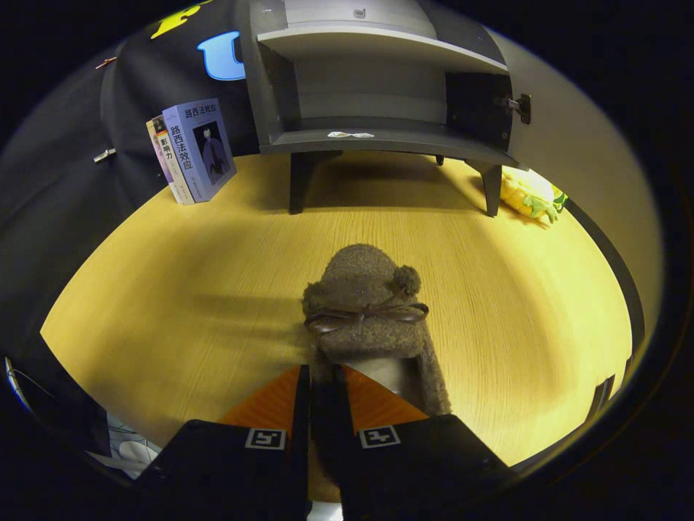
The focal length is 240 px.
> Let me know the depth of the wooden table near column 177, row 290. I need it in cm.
22.3 cm.
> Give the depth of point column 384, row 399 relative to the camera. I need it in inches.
3.7 in or so.
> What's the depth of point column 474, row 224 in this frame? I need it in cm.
Estimated at 32.7 cm.
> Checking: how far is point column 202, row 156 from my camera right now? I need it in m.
About 0.326 m from the camera.
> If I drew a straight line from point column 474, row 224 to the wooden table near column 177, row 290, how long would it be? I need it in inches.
About 16.6 in apart.
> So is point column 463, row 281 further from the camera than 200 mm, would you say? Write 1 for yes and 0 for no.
1
